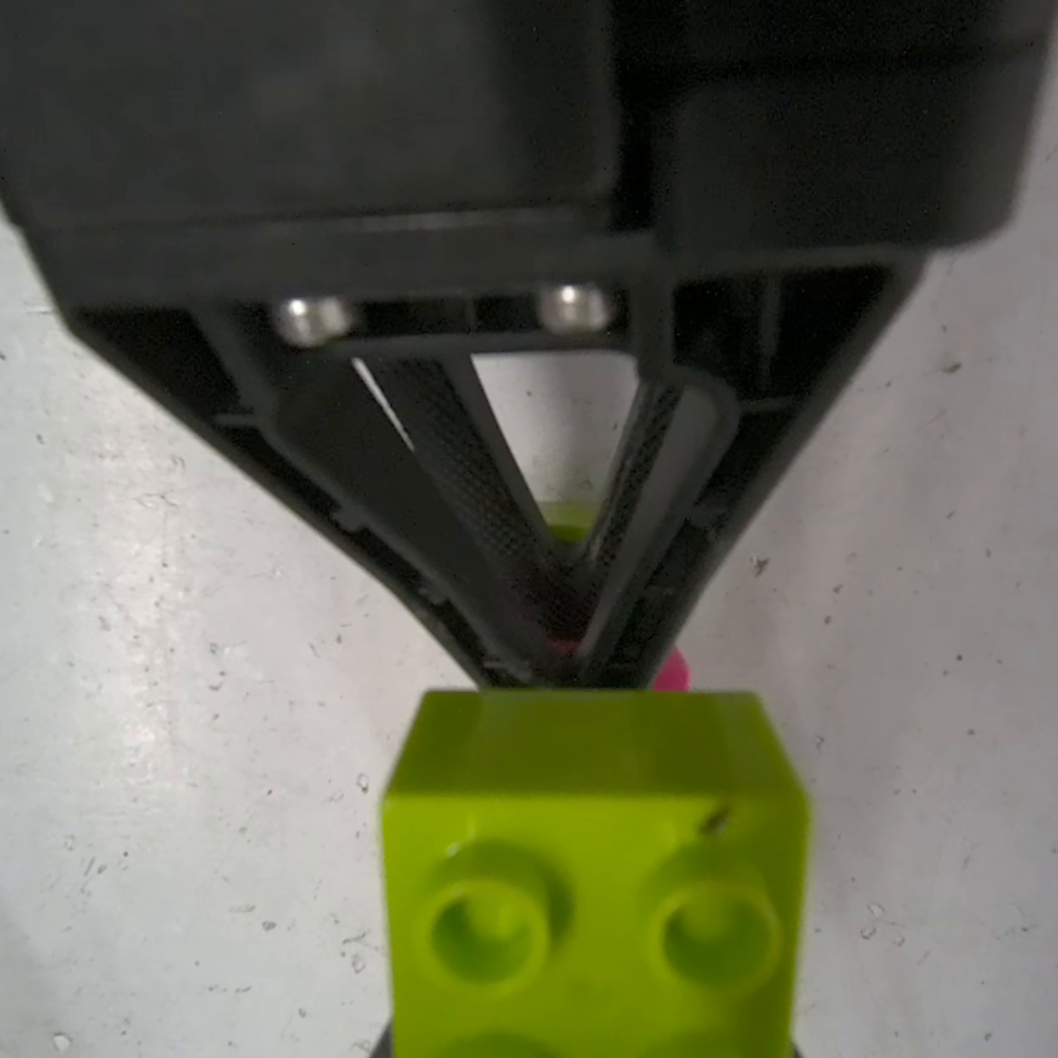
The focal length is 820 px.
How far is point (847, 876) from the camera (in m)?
0.181
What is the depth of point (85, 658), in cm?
15.2
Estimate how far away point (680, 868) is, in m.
0.062
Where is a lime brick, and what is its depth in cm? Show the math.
Location: (591, 819)
Edge pixels: (389, 937), (796, 942)
Size in the image = √((796 - 389)² + (942 - 937)²) = 407 px
Real size ≈ 3.2 cm
Depth = focal length × real size / size in the image = 820 × 3.2 / 407 = 6.4 cm
